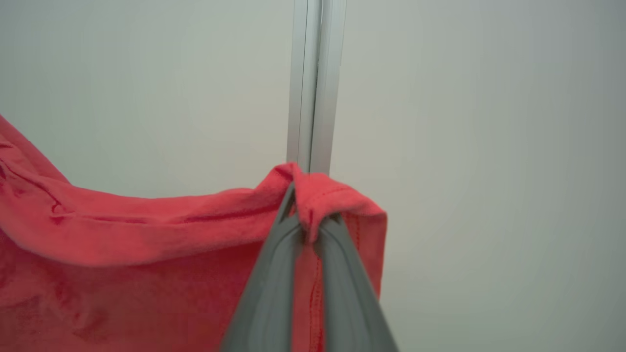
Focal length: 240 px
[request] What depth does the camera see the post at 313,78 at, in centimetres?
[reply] 37.0 centimetres
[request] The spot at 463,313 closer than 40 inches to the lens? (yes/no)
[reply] Yes
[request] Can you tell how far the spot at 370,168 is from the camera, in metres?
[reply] 0.365 metres
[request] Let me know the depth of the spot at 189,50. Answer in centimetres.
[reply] 39.1 centimetres
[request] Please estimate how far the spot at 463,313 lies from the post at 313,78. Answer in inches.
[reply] 17.4 inches
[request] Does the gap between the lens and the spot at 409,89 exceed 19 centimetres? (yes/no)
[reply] Yes
